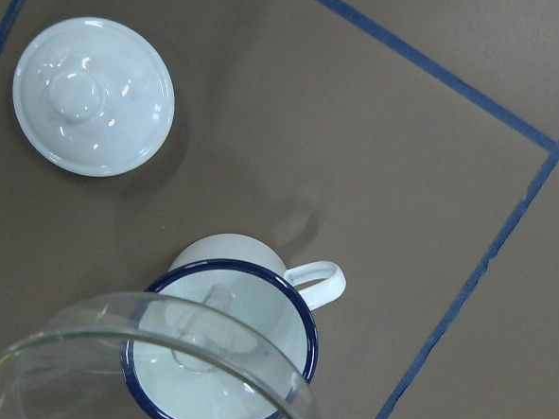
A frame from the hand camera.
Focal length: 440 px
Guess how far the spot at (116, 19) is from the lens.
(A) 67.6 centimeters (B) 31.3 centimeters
B
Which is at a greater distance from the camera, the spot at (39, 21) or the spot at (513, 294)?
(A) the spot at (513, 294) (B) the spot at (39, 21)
A
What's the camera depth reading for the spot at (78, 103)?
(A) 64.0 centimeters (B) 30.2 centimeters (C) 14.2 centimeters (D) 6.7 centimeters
B
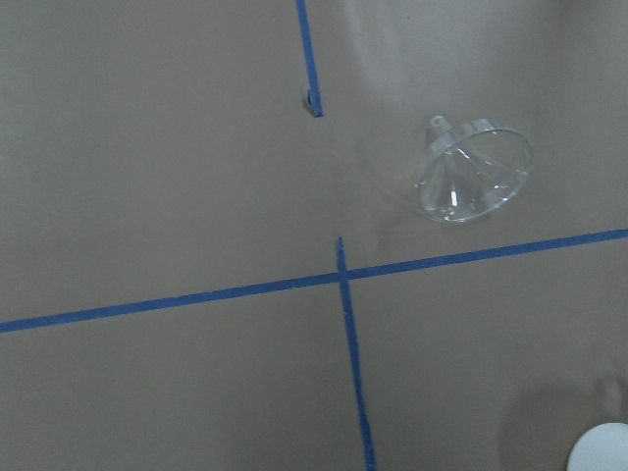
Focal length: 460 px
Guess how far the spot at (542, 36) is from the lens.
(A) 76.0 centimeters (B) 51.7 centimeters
B
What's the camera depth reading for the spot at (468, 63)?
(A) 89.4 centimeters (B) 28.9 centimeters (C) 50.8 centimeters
C
